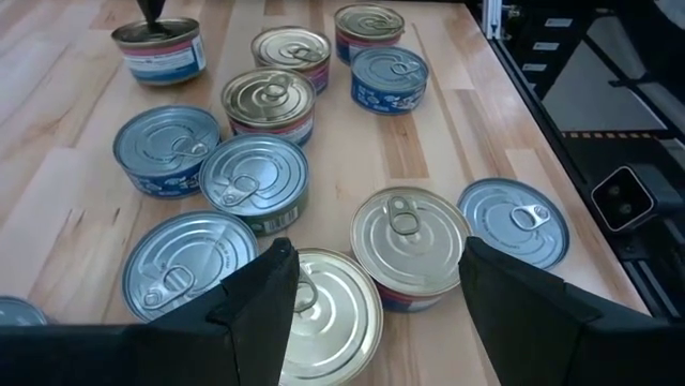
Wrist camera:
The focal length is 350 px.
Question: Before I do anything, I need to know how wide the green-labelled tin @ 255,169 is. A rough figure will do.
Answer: 87 millimetres

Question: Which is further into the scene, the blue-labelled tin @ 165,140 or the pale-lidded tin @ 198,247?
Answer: the blue-labelled tin

